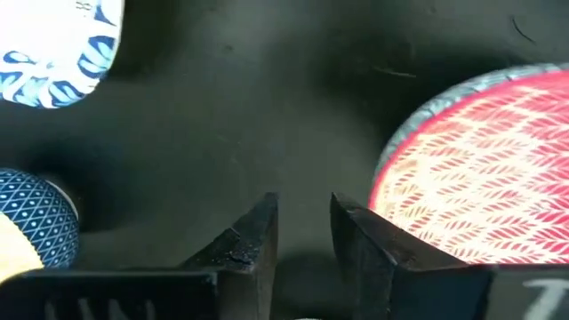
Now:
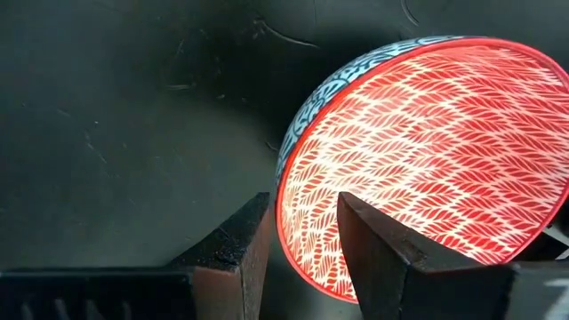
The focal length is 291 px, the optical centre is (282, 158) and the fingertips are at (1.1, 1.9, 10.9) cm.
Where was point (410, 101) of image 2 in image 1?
[524, 124]
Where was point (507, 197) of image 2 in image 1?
out of view
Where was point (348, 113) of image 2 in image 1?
[449, 135]
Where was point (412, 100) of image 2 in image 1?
[527, 122]
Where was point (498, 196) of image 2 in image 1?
out of view
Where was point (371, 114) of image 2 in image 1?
[475, 136]
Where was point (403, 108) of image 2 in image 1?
[515, 131]
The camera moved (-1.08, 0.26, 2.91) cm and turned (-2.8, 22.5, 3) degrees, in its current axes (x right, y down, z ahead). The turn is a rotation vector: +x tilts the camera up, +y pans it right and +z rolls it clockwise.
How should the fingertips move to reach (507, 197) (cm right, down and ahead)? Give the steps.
In image 1: out of view, so can't triangulate
Estimated depth ≈ 13.7 cm
Right of the camera = (x - centre x) × depth / focal length = (507 - 282) × 13.7 / 291 = 10.6 cm
Down from the camera = (y - centre y) × depth / focal length = (197 - 158) × 13.7 / 291 = 1.8 cm
Offset = (right, down, depth) - fingertips = (10.6, 1.8, 13.7) - (1.1, 1.9, 10.9) = (9.5, -0.1, 2.8) cm
Between the fingers? no
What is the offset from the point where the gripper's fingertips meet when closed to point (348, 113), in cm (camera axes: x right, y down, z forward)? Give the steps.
In image 1: (449, 135)
Lens distortion: small
Without the rotation = (449, 135) rotated by (2.8, -22.5, -3) degrees = (318, 119)
Disparity in x = 318 - 348 = -30 px
Pixels from centre = 318 - 282 = 36 px
Depth = (focal length × move right - pixels from centre × move ahead) / disparity = (291 × (-1.08) - 36 × 2.91) / (-30) = (-314.28 - 104.76) / (-30) = -419.04 / (-30) = 14.0 cm
Right of the camera = (x - centre x) × depth / focal length = (348 - 282) × 14.0 / 291 = 3.2 cm
Down from the camera = (y - centre y) × depth / focal length = (113 - 158) × 14.0 / 291 = -2.2 cm
Offset = (right, down, depth) - fingertips = (3.2, -2.2, 14.0) - (1.1, 1.9, 10.9) = (2.1, -4.1, 3.1) cm
Between the fingers? no
